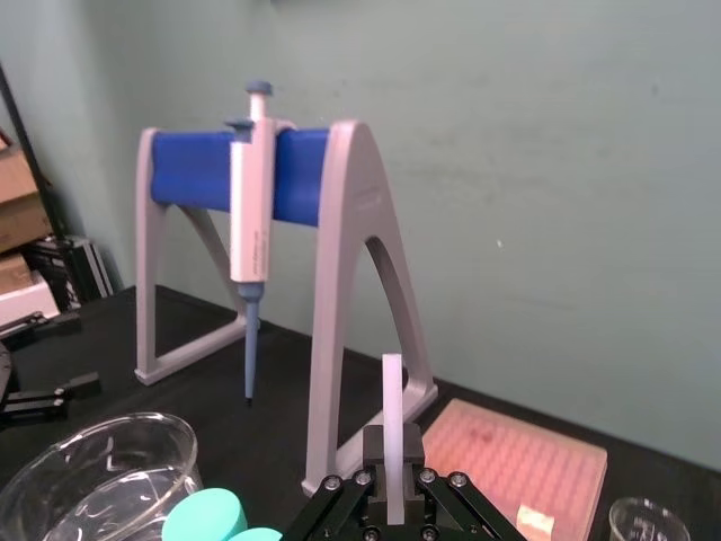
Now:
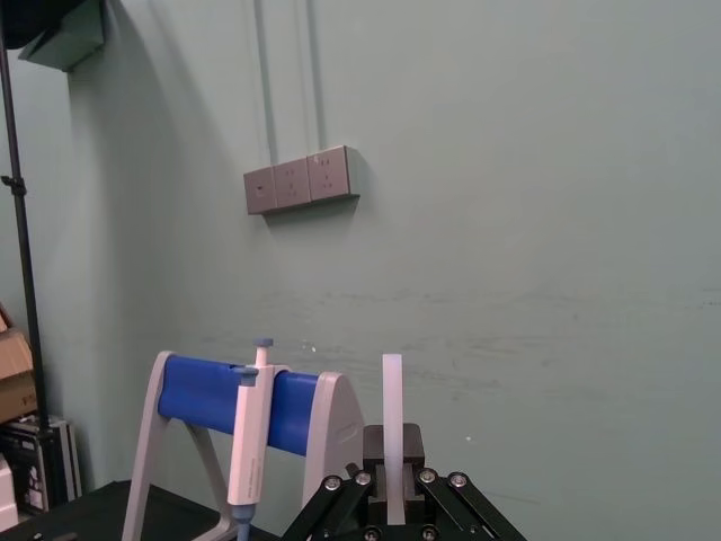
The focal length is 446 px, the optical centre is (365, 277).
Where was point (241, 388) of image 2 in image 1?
[235, 145]
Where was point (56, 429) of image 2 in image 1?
[80, 248]
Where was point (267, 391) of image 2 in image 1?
[268, 151]
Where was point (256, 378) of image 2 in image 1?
[252, 132]
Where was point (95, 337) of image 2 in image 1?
[97, 153]
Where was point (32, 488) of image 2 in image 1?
[71, 300]
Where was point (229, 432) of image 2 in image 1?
[228, 207]
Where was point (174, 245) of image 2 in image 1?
[160, 33]
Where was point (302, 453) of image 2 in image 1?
[314, 224]
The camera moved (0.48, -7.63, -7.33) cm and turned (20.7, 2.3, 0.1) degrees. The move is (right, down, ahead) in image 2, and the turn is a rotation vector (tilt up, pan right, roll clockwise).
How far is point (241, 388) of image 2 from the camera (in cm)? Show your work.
In image 1: (235, 145)
Lens distortion: small
Corrected for the turn = (235, 145) rotated by (-20.7, -2.3, -0.1) degrees = (221, 310)
Parallax in y = 310 - 388 = -78 px
Pixels from centre = 310 - 277 = 33 px
Depth = (focal length × move down - pixels from centre × move ahead) / parallax = (446 × (-7.63) - 33 × (-7.33)) / (-78) = (-3402.98 - (-241.89)) / (-78) = -3161.09 / (-78) = 40.5 cm
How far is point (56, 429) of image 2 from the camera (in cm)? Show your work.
In image 1: (80, 248)
Lens distortion: small
Corrected for the turn = (80, 248) rotated by (-20.7, -2.3, -0.1) degrees = (41, 415)
Parallax in x = 41 - 56 = -15 px
Pixels from centre = 41 - 365 = -324 px
Depth = (focal length × move right - pixels from centre × move ahead) / parallax = (446 × 0.48 - (-324) × (-7.33)) / (-15) = (214.08 - 2374.92) / (-15) = -2160.84 / (-15) = 144.1 cm
